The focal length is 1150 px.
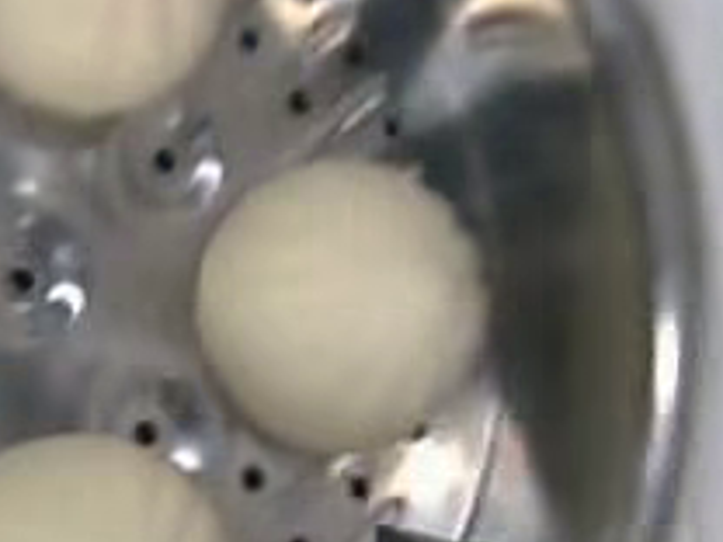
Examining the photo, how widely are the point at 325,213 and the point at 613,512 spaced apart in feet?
0.315

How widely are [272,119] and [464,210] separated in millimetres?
57

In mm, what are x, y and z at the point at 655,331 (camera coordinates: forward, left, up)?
(284, -65, -14)

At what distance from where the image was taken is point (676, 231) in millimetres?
289

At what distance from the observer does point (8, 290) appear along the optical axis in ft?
0.916

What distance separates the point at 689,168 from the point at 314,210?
0.087m

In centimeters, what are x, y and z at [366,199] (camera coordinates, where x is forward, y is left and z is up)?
(29.0, 0.0, 1.7)

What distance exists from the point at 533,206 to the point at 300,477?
9.3cm

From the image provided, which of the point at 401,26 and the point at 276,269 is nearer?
the point at 276,269

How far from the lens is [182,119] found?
30.6cm

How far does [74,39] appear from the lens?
263mm

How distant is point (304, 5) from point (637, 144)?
0.094m

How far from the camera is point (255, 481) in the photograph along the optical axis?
0.307m

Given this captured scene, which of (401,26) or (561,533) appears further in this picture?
(401,26)

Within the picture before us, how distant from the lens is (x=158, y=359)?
0.969 ft

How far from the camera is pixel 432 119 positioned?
32.4 centimetres

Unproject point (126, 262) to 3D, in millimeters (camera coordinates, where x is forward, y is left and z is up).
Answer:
(295, 61, 2)

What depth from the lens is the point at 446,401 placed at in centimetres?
32.1

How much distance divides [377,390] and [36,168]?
10.3 cm

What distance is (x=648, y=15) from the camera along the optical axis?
0.301 m
